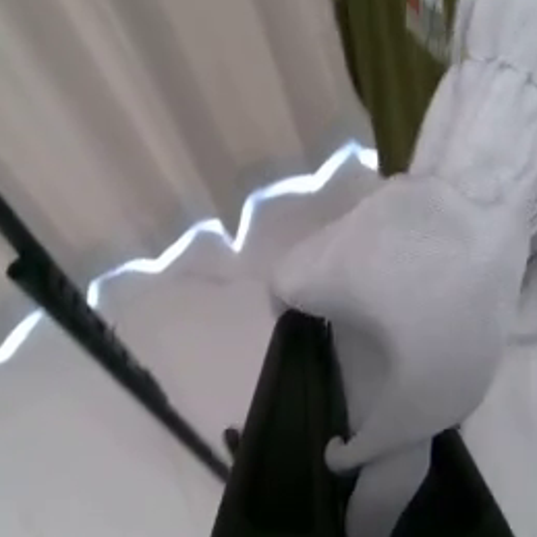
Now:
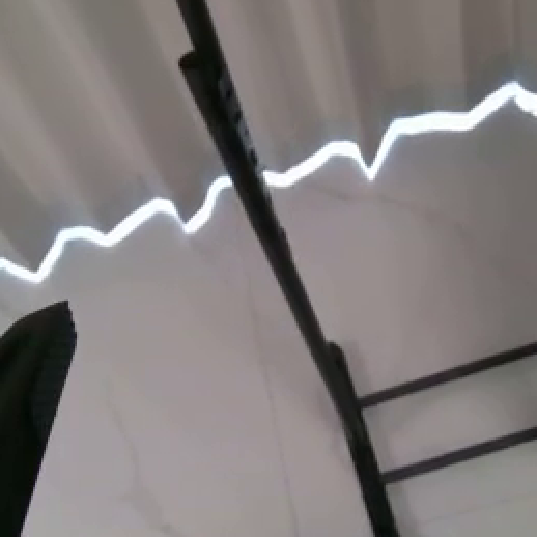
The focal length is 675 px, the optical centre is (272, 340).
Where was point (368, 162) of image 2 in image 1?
[231, 236]
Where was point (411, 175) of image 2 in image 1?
[273, 246]
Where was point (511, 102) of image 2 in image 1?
[351, 158]
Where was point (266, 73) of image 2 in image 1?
[117, 177]
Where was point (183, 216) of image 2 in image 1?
hidden
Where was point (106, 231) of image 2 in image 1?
out of view
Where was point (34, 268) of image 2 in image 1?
out of view
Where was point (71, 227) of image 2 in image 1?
out of view
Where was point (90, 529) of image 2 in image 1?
out of view
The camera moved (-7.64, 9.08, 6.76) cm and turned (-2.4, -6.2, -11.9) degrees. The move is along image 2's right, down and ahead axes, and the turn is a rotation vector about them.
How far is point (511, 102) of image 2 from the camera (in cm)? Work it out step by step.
Same point in image 1: (351, 158)
Lens distortion: small
With the camera's turn undone = (351, 158) rotated by (2.4, 6.2, 11.9) degrees = (468, 152)
Shift in y = 152 - 102 = 50 px
Pixels from centre = 152 - 340 = -188 px
Depth = (focal length × move down - pixels from centre × move ahead) / shift = (675 × 9.08 - (-188) × 6.76) / 50 = (6129 - (-1270.88)) / 50 = 7399.88 / 50 = 148.0 cm
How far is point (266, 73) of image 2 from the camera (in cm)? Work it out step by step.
Same point in image 1: (117, 177)
Lens distortion: small
With the camera's turn undone = (117, 177) rotated by (2.4, 6.2, 11.9) degrees = (230, 129)
Shift in y = 129 - 73 = 56 px
Pixels from centre = 129 - 340 = -211 px
Depth = (focal length × move down - pixels from centre × move ahead) / shift = (675 × 9.08 - (-211) × 6.76) / 56 = (6129 - (-1426.36)) / 56 = 7555.36 / 56 = 134.9 cm
